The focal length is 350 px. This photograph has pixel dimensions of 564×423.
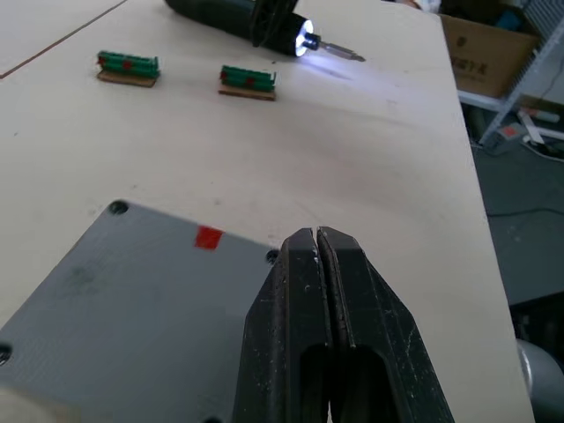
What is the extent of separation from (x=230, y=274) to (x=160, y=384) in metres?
0.042

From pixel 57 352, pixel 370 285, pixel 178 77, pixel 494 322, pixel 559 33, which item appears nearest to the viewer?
pixel 370 285

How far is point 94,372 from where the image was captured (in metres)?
0.099

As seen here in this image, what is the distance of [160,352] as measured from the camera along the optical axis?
0.346ft

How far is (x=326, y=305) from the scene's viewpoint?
6.5 centimetres

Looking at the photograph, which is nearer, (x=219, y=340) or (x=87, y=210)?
(x=219, y=340)

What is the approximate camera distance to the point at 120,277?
0.394 feet

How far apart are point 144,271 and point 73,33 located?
0.312 m

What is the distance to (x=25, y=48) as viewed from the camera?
291 mm

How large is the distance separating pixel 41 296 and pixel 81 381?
1.27 inches

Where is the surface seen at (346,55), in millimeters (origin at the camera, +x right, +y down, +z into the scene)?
(73, -172, 383)

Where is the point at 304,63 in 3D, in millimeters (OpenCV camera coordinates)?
(24, -150, 355)

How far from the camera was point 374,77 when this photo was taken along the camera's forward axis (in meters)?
0.364

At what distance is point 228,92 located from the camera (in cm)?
29.5

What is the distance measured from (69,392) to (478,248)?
0.237m

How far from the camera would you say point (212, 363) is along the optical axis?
10.6cm

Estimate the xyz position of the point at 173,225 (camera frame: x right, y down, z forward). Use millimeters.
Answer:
(-43, 6, 138)

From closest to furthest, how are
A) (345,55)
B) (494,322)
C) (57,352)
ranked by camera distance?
(57,352) → (494,322) → (345,55)

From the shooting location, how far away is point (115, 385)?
0.321ft

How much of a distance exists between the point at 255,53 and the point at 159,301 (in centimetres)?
30.2

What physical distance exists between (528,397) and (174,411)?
17.4 cm

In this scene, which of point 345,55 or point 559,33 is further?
point 559,33

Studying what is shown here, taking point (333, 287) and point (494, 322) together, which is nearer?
point (333, 287)
